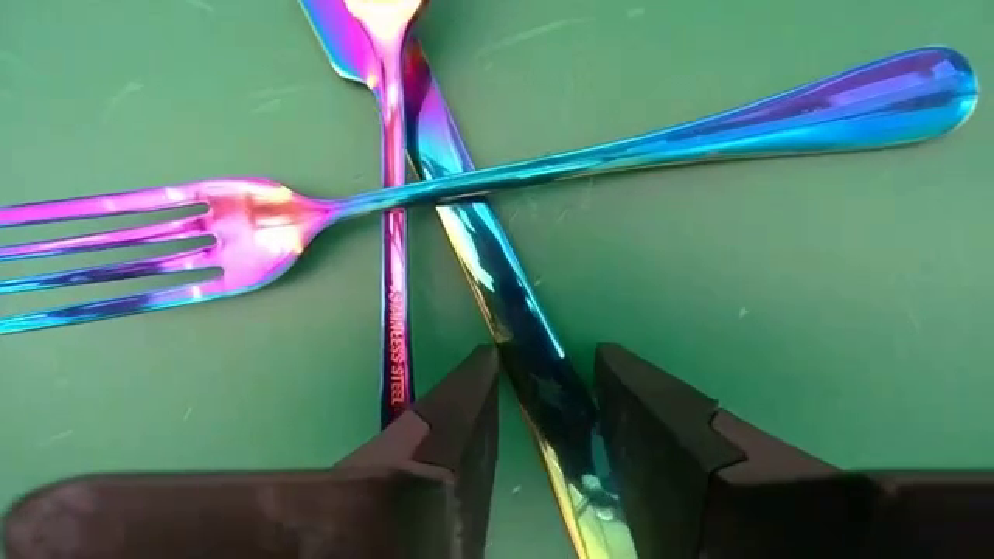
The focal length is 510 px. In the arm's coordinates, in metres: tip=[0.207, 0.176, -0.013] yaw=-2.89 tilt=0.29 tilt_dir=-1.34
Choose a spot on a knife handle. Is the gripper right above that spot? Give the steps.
Knife handle: pixel (521, 342)
Spot straight below the gripper: (547, 373)
Gap right in the image ≈ -0.005 m
Gap up in the image ≈ 0.008 m
Image right, in the arm's axes = (cos(yaw), sin(yaw)) = (cos(-2.89), sin(-2.89)) = (-0.969, -0.249)
Image up, in the arm's axes = (-sin(yaw), cos(yaw)) = (0.249, -0.969)
Move = gap right × image right + gap up × image up = -0.005 × (-0.969, -0.249) + 0.008 × (0.249, -0.969) = (0.007, -0.007) m
Target = tip + move = (0.207, 0.176) + (0.007, -0.007) = (0.214, 0.169) m
Distance to move = √(0.007² + (-0.007)²) = 0.010 m
Lined up (within 0.02 m)? 0.010 < 0.02, so yes
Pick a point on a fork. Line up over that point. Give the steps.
Fork: pixel (468, 179)
Spot straight below the gripper: (547, 373)
Gap right in the image ≈ -0.016 m
Gap up in the image ≈ 0.041 m
Image right, in the arm's axes = (cos(yaw), sin(yaw)) = (cos(-2.89), sin(-2.89)) = (-0.969, -0.249)
Image up, in the arm's axes = (-sin(yaw), cos(yaw)) = (0.249, -0.969)
Move = gap right × image right + gap up × image up = -0.016 × (-0.969, -0.249) + 0.041 × (0.249, -0.969) = (0.026, -0.036) m
Target = tip + move = (0.207, 0.176) + (0.026, -0.036) = (0.233, 0.140) m
Distance to move = √(0.026² + (-0.036)²) = 0.044 m
Lined up before moving (within 0.02 m)? 0.044 ≥ 0.02, so no
